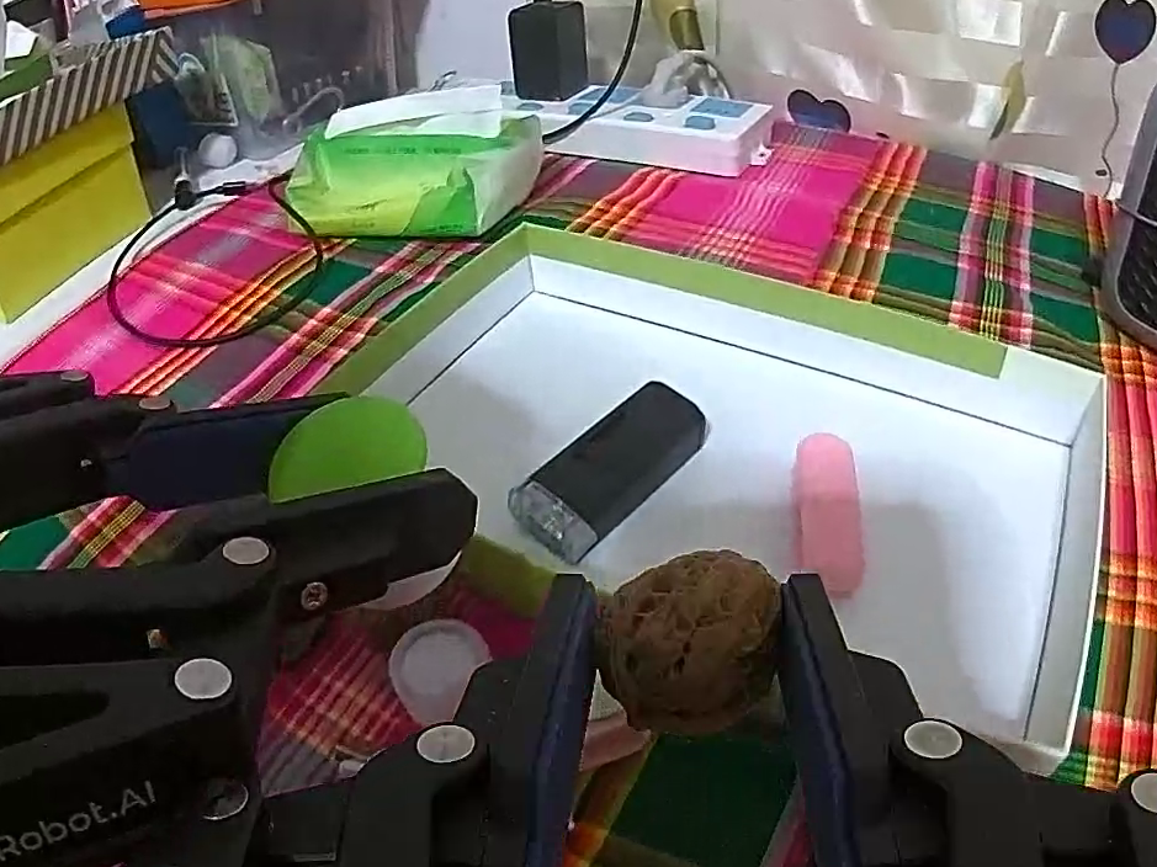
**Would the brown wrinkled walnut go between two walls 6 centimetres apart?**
Yes

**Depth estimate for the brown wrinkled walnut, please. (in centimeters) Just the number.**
10.4

